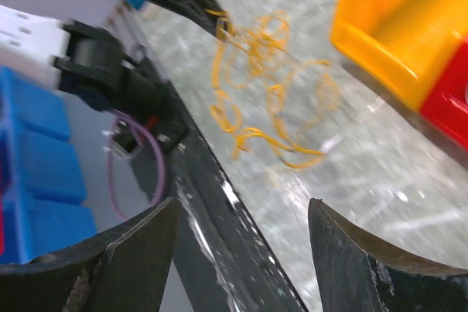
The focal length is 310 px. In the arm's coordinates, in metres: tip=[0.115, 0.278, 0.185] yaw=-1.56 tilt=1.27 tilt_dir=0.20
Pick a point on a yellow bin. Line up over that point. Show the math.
Yellow bin: at (403, 30)
Where the gripper would land: (346, 239)
Error right in the image ≈ 0.081 m
Error up in the image ≈ 0.201 m
Image right, in the arm's axes = (cos(yaw), sin(yaw)) = (cos(-1.56), sin(-1.56)) = (0.011, -1.000)
Image up, in the arm's axes = (-sin(yaw), cos(yaw)) = (1.000, 0.011)
Move = error right · image right + error up · image up = 0.081 · (0.011, -1.000) + 0.201 · (1.000, 0.011) = (0.202, -0.079) m
Goal = tip + move = (0.115, 0.278) + (0.202, -0.079) = (0.317, 0.199) m
Length of the move = √(0.202² + (-0.079)²) = 0.217 m
Already lined up (within 0.02 m)? 0.217 ≥ 0.02, so no
